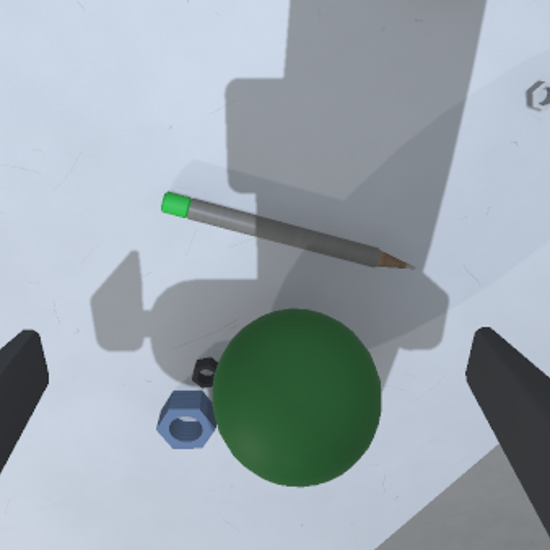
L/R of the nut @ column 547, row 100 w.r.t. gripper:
right
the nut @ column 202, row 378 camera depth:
9.5 in
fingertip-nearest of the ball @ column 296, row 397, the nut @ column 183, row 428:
the ball
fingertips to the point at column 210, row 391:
left 1.0 in, then down 4.0 in, then forward 3.9 in
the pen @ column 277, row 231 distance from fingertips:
3.7 in
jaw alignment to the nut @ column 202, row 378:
left 1.1 in, then down 3.6 in
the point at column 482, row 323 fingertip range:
6.3 in
